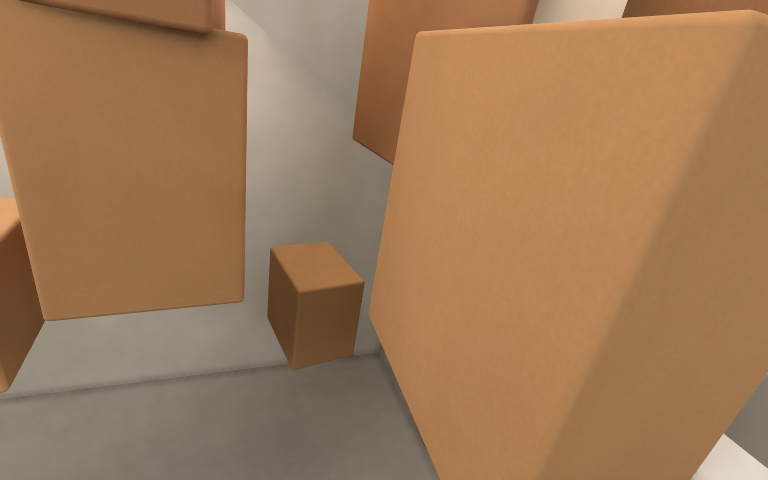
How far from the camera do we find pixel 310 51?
1477 millimetres

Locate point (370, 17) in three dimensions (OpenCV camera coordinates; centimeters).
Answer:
(-3.6, -58.9, 103.3)

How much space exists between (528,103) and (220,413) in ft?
6.10

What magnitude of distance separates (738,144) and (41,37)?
825 mm

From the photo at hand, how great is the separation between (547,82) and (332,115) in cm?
134.8

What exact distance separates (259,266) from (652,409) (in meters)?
1.64

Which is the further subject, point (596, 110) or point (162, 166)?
point (162, 166)

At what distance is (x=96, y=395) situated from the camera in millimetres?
1733

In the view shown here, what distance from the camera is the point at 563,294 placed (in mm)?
339

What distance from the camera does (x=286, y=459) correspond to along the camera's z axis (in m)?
1.60

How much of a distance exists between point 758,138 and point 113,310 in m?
0.96

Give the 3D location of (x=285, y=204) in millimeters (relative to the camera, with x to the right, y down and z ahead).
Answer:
(-429, -155, 1703)

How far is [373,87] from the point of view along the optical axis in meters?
1.03

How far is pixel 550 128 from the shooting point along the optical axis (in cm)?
35.7

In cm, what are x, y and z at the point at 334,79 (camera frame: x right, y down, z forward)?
(-19.6, -63.7, 154.9)

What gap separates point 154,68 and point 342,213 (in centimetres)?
120.4

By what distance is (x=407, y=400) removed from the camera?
0.66 metres

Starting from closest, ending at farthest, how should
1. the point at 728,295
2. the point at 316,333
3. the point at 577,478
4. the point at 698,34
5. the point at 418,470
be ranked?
the point at 698,34 < the point at 728,295 < the point at 577,478 < the point at 316,333 < the point at 418,470

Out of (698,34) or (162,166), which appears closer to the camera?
(698,34)

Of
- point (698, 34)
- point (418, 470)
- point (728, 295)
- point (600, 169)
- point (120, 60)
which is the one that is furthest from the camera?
point (418, 470)

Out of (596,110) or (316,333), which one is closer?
(596,110)

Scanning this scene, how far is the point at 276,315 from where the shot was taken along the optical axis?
4.382 feet

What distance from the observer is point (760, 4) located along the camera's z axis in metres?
0.54
